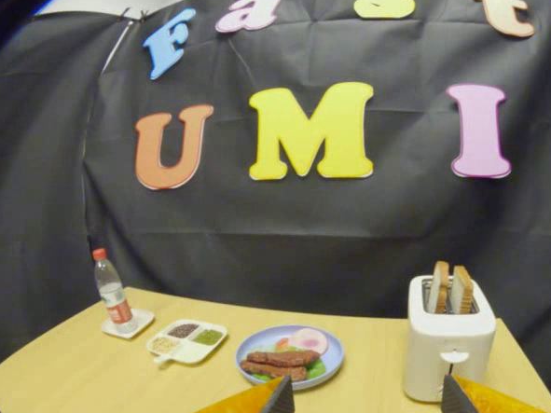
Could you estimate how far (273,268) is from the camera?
2.779ft

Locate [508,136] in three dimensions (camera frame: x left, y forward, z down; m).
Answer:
(-0.599, 0.616, -0.252)

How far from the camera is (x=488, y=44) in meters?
0.639

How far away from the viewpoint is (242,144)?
35.24 inches

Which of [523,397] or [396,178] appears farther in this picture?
[396,178]

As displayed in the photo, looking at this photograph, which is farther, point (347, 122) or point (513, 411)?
point (347, 122)

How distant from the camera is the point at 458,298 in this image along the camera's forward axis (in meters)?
0.365

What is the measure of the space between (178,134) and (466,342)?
1.027m

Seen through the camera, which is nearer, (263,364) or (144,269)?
(263,364)

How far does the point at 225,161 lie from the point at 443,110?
2.132 ft

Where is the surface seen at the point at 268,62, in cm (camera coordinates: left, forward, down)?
(6.6, 87.9, -53.3)

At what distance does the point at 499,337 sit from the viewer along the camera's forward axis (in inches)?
16.66

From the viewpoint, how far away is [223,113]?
36.43 inches

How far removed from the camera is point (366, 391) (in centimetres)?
36.5

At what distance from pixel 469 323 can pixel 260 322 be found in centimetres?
48.4

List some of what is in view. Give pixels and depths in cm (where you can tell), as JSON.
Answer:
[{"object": "bottle", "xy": [113, 293]}, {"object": "sectioned tray", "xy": [186, 340], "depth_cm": 55.5}, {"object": "white toaster", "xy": [448, 351], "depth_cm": 28.1}]

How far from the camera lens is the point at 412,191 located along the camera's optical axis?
2.365 feet

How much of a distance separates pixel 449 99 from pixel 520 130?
226mm
